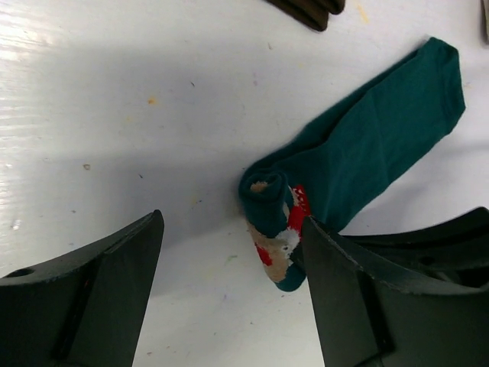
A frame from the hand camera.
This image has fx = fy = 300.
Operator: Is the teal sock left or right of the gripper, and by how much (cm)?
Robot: right 8.0 centimeters
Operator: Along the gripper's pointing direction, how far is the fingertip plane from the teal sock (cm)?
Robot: roughly 7.1 centimeters
